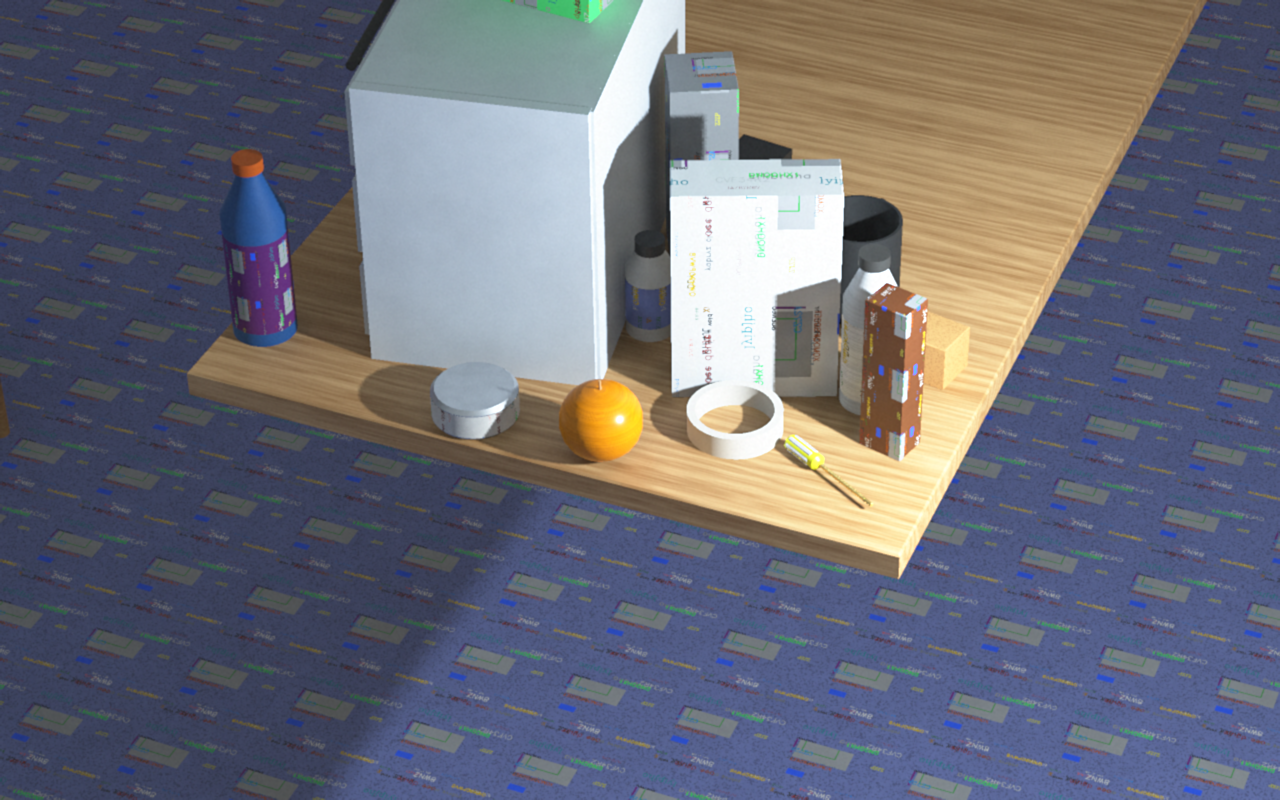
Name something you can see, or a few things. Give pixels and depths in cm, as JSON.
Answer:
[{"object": "screwdriver", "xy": [816, 461], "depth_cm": 280.7}]

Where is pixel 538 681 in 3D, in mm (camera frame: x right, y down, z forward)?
(-133, 370, 3943)

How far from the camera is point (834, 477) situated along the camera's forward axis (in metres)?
2.794

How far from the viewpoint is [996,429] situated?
4.352 meters

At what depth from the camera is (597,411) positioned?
2.783m

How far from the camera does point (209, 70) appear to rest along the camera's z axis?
5.166m

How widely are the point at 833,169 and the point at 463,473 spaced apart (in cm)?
158.4

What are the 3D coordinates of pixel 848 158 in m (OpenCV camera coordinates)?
(0.225, -0.260, 3.237)

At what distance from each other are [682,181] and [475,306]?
25.3 centimetres

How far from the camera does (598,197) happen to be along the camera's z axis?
2803 mm

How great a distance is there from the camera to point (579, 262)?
2834mm

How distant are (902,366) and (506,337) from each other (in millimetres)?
402

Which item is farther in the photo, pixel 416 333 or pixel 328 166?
pixel 328 166

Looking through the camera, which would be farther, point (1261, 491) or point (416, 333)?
point (1261, 491)

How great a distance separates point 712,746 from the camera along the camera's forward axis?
3.843m

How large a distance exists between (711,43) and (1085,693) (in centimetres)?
105.1

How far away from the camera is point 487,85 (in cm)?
277.4
